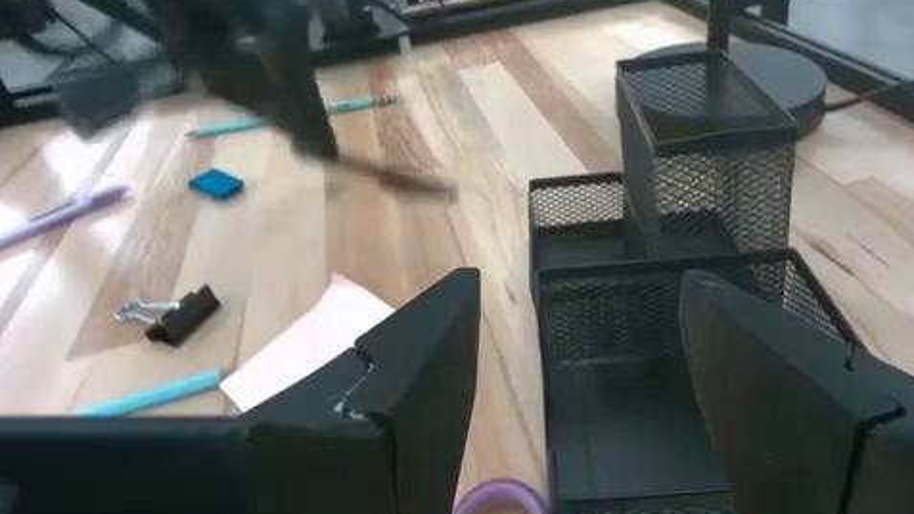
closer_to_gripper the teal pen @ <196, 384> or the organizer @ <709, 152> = the organizer
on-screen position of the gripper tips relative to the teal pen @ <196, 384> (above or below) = above
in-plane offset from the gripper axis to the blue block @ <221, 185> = 23.1 centimetres left; 10.1 centimetres down
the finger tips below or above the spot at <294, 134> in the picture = below
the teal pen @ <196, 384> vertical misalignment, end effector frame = 13.1 centimetres down
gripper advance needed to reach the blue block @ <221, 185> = 32.6 centimetres
